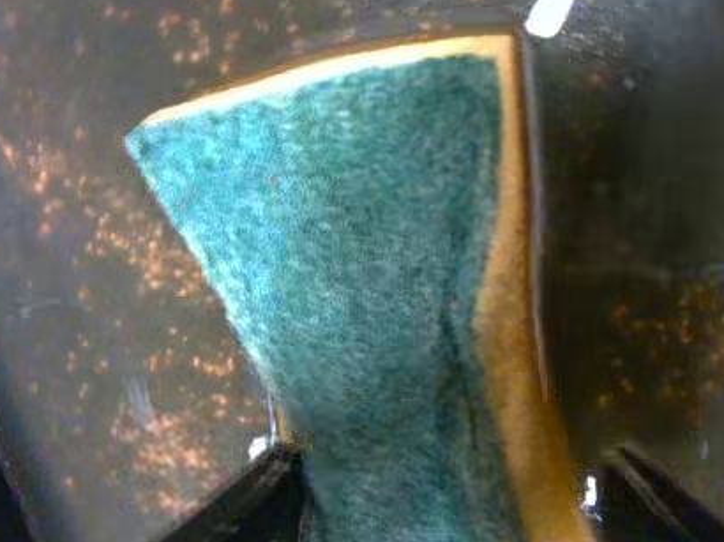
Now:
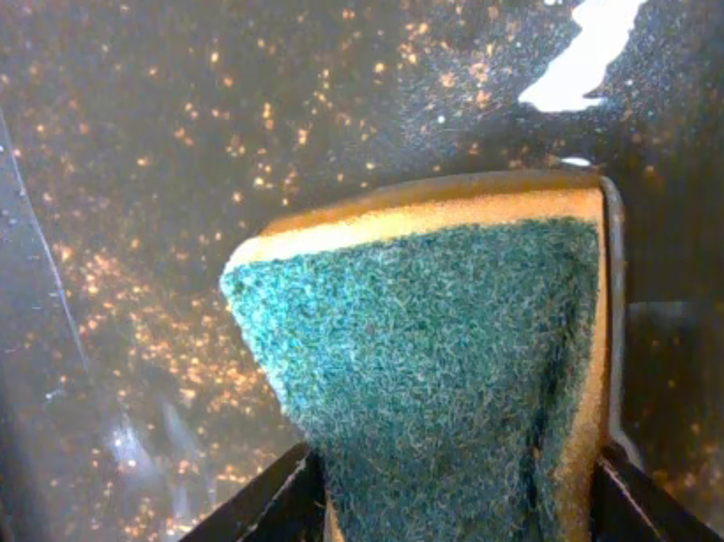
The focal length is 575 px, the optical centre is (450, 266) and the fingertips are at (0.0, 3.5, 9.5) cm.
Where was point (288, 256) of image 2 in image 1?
[192, 111]
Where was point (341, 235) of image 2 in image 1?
[248, 89]
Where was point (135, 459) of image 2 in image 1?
[107, 357]
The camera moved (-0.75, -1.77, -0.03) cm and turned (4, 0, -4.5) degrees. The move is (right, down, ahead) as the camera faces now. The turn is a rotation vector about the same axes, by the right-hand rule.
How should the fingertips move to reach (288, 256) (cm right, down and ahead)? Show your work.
Same point in image 1: (192, 111)
Lens distortion: small
With the camera's turn undone = (192, 111) rotated by (-4, 0, 4.5) degrees = (208, 134)
Shift in y = 134 - 256 = -122 px
Pixels from centre = 134 - 266 = -132 px
Depth = (focal length * move down - pixels from centre * move ahead) / shift = (575 * (-1.77) - (-132) * (-0.03)) / (-122) = (-1017.75 - 3.96) / (-122) = -1021.71 / (-122) = 8.4 cm
Right of the camera = (x - centre x) * depth / focal length = (288 - 450) * 8.4 / 575 = -2.4 cm
Down from the camera = (y - centre y) * depth / focal length = (256 - 266) * 8.4 / 575 = -0.1 cm
Offset = (right, down, depth) - fingertips = (-2.4, -0.1, 8.4) - (0.0, 3.5, 9.5) = (-2.4, -3.6, -1.1) cm
Between the fingers? no
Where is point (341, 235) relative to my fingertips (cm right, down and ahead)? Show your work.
Same point in image 1: (248, 89)
Lens distortion: small
With the camera's turn undone = (248, 89) rotated by (-4, 0, 4.5) degrees = (265, 117)
Shift in y = 117 - 235 = -118 px
Pixels from centre = 117 - 266 = -149 px
Depth = (focal length * move down - pixels from centre * move ahead) / shift = (575 * (-1.77) - (-149) * (-0.03)) / (-118) = (-1017.75 - 4.47) / (-118) = -1022.22 / (-118) = 8.7 cm
Right of the camera = (x - centre x) * depth / focal length = (341 - 450) * 8.7 / 575 = -1.6 cm
Down from the camera = (y - centre y) * depth / focal length = (235 - 266) * 8.7 / 575 = -0.5 cm
Offset = (right, down, depth) - fingertips = (-1.6, -0.5, 8.7) - (0.0, 3.5, 9.5) = (-1.6, -4.0, -0.8) cm
Between the fingers? no
